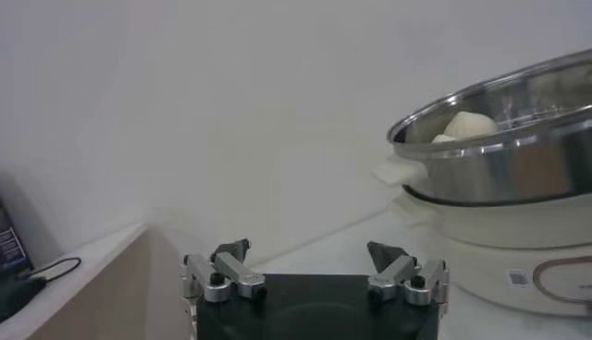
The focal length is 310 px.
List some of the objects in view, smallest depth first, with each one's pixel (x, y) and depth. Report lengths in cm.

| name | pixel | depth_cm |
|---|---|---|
| white steamed bun | [464, 125] | 44.3 |
| black electronic device | [14, 259] | 63.5 |

